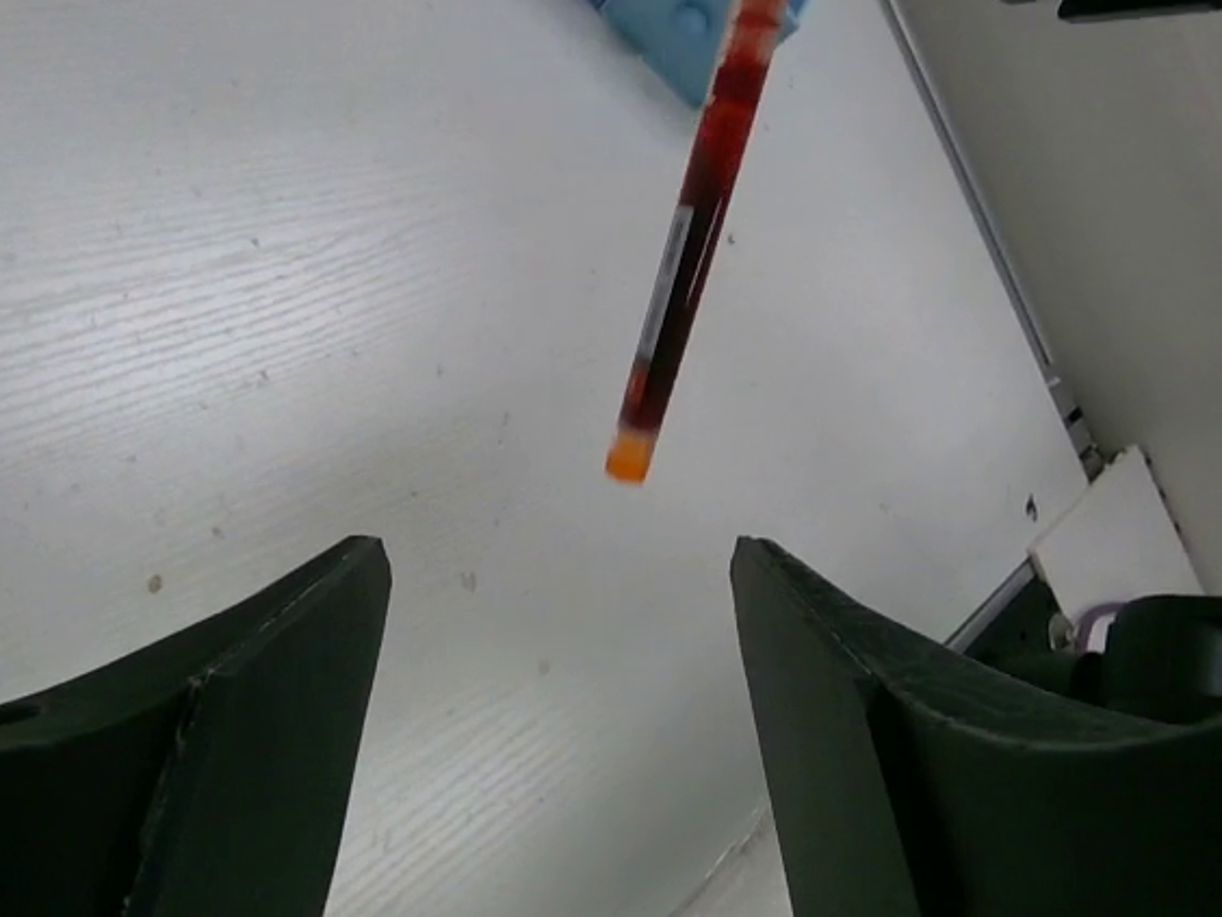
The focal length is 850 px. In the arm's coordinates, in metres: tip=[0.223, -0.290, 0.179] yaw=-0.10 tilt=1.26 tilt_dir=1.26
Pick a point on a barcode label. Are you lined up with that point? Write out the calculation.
Barcode label: at (683, 211)
Going straight down, the gripper lands at: (304, 638)
Error right in the image: about 0.017 m
Error up in the image: about 0.064 m
Image right, in the arm's axes = (cos(yaw), sin(yaw)) = (cos(-0.10), sin(-0.10)) = (0.995, -0.100)
Image up, in the arm's axes = (-sin(yaw), cos(yaw)) = (0.100, 0.995)
Move = error right * image right + error up * image up = 0.017 * (0.995, -0.100) + 0.064 * (0.100, 0.995) = (0.023, 0.062) m
New position = tip + move = (0.223, -0.290) + (0.023, 0.062) = (0.246, -0.228) m
Distance to move = sqrt(0.023^2 + 0.062^2) = 0.066 m
Lined up (within 0.02 m)? 0.066 >= 0.02, so no
